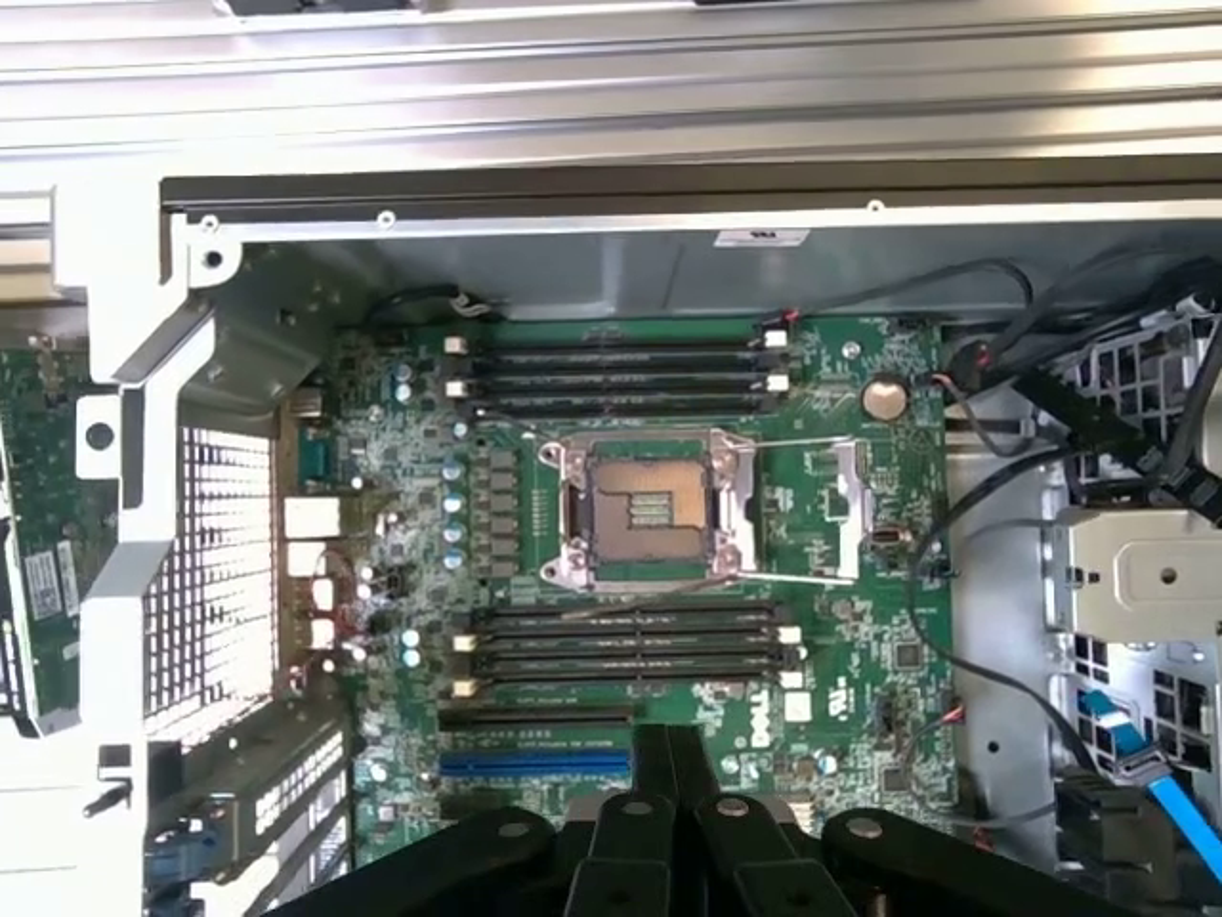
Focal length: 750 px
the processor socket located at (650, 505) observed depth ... 36 centimetres
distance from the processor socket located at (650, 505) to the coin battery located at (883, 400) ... 12 centimetres
